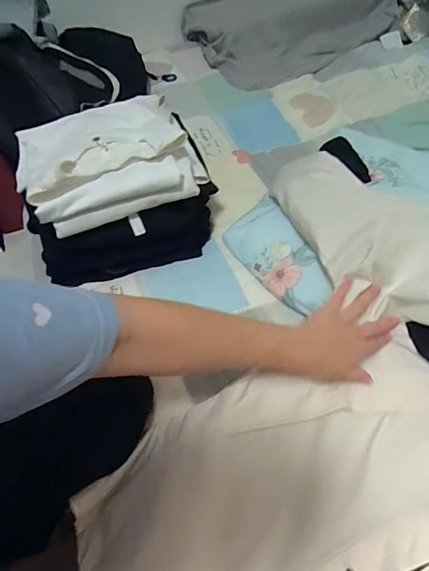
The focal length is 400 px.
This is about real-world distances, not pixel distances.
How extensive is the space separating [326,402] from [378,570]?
17.3 cm

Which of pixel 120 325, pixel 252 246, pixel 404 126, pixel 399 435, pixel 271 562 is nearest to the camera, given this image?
pixel 120 325

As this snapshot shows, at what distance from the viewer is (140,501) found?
1.479ft

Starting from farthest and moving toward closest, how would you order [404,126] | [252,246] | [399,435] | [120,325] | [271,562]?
[404,126], [252,246], [399,435], [271,562], [120,325]

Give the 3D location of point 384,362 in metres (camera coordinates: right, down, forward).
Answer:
(0.220, 0.100, 0.520)

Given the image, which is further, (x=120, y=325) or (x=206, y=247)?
(x=206, y=247)

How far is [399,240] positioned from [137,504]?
1.493 feet

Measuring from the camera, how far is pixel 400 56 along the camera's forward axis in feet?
3.344

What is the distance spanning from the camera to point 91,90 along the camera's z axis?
841 millimetres

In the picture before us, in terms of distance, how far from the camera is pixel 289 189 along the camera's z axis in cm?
62.2

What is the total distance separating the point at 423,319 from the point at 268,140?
59.2 cm

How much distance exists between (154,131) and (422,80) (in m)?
0.711

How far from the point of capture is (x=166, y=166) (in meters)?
0.570

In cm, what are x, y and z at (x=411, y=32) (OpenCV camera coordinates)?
(51.7, -66.6, 105.5)

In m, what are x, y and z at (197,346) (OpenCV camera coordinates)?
(-0.015, 0.053, 0.348)

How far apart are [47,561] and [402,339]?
59.9 centimetres

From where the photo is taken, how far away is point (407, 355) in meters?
0.519

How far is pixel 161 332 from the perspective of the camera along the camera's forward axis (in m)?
0.334

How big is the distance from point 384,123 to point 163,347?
0.761 meters

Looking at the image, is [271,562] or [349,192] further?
[349,192]

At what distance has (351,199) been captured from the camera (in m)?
0.560

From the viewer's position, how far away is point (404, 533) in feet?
1.403
